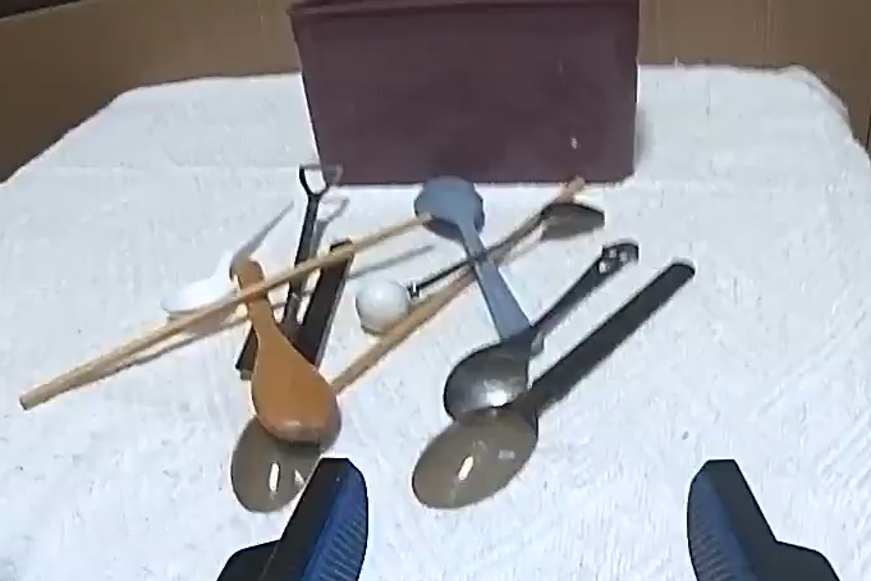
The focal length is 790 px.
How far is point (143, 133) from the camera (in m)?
0.551
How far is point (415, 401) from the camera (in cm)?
28.5
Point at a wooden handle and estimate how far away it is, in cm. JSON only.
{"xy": [106, 362], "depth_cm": 30.4}
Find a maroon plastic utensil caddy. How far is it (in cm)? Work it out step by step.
Location: (498, 78)
Endpoints: (304, 78), (636, 75)
Apparent span = √((636 − 304)² + (78 − 75)²) = 332 px
True span ≈ 17.8 cm
Distance = focal length × true span ÷ apparent span = 790 × 17.8 ÷ 332 = 42.4 cm
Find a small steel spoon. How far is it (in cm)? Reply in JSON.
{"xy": [490, 374], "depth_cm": 29.1}
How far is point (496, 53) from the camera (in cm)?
39.1
